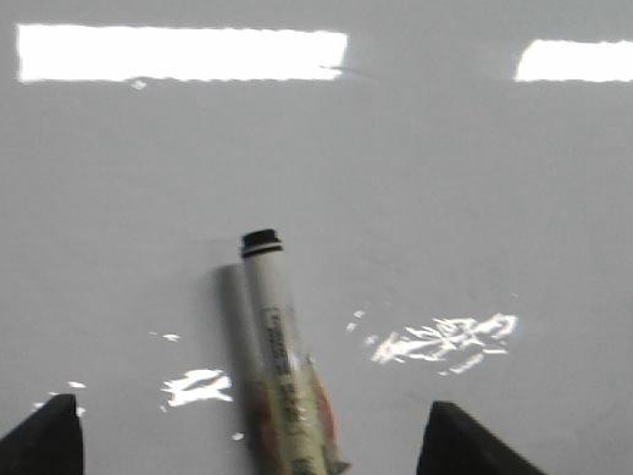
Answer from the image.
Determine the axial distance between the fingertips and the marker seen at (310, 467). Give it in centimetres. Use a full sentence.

Only counting the approach direction, the marker seen at (310, 467) is forward of the fingertip plane by 6.6 centimetres.

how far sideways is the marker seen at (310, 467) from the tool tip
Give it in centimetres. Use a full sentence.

Laterally, the marker seen at (310, 467) lies away from the gripper tips by 1.9 centimetres to the right.

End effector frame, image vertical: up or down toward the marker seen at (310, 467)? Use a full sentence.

As shown by the wrist cam, the gripper reaches the marker seen at (310, 467) in aim by moving down.

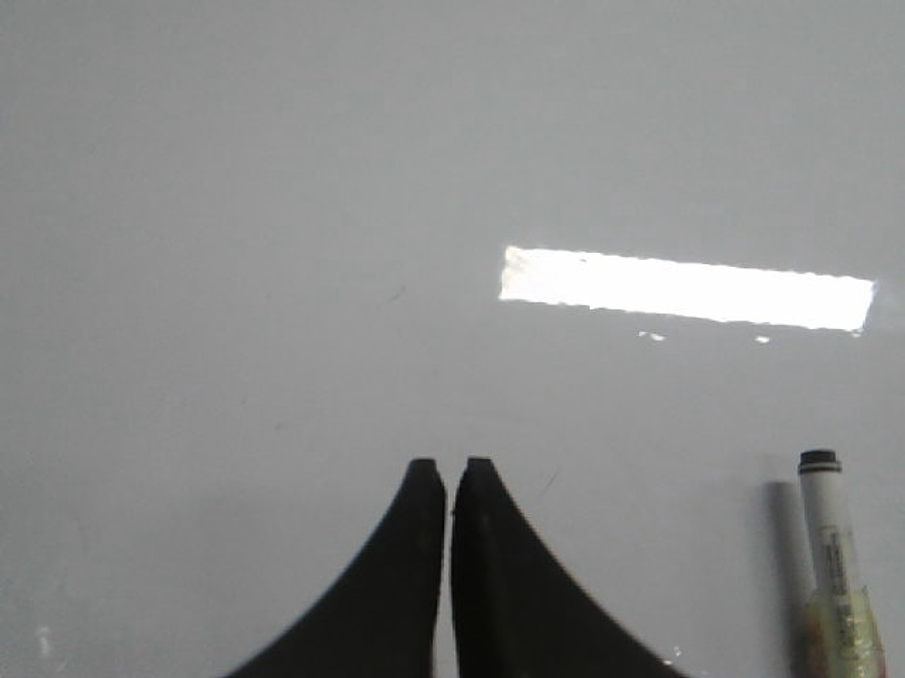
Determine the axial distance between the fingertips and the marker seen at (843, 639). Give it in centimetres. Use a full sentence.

Only counting the approach direction, the marker seen at (843, 639) is forward of the fingertip plane by 8.7 centimetres.

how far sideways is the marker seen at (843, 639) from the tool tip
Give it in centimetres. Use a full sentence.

Laterally, the marker seen at (843, 639) lies away from the gripper tips by 13.6 centimetres to the right.

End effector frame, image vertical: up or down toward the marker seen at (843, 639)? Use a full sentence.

As shown by the wrist cam, the gripper reaches the marker seen at (843, 639) in aim by moving down.

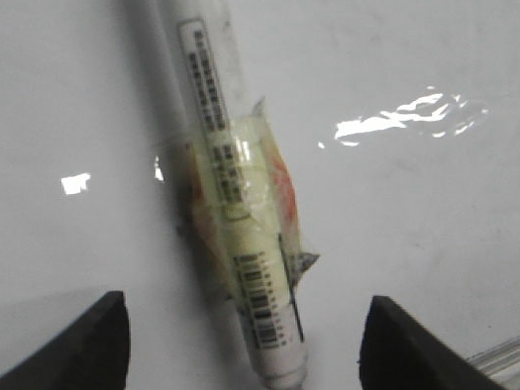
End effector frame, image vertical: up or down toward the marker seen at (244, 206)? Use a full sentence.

As shown by the wrist cam, the gripper reaches the marker seen at (244, 206) in aim by moving up.

